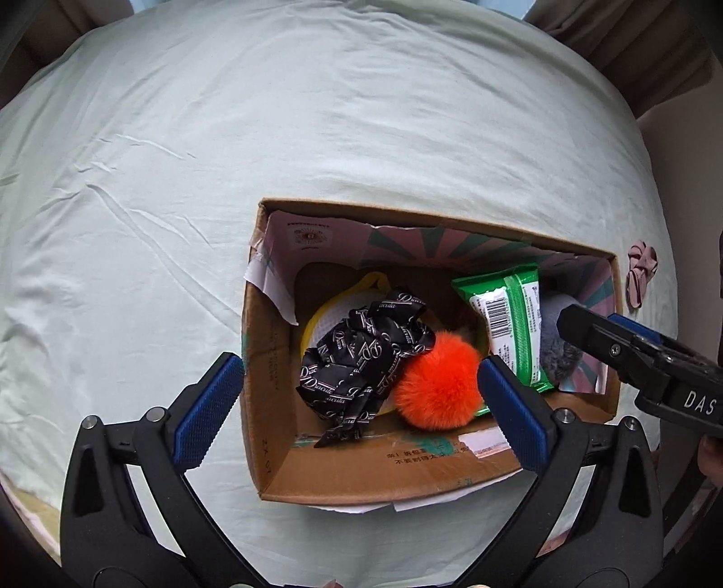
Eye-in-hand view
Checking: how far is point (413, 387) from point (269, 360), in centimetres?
9.5 cm
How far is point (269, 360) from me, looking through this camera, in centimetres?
15.7 cm
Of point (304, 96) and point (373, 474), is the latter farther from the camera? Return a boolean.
False
